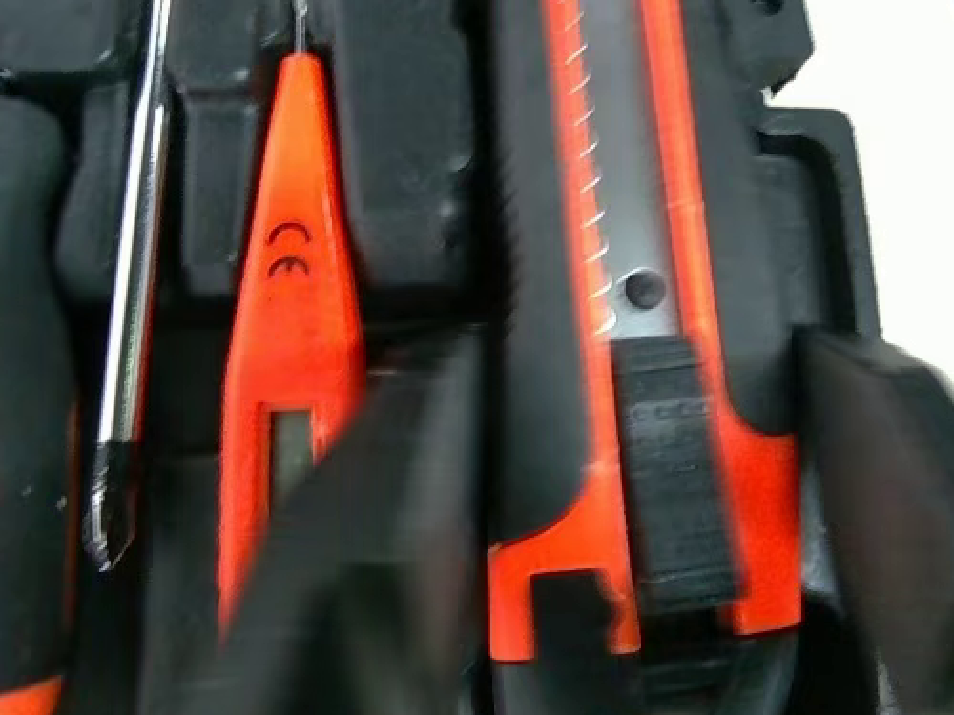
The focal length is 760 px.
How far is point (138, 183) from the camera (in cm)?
9.8
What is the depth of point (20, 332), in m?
0.090
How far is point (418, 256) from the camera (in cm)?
10.2
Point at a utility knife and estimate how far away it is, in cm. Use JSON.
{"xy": [611, 328], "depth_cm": 9.5}
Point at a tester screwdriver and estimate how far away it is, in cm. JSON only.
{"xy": [283, 288], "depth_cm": 9.5}
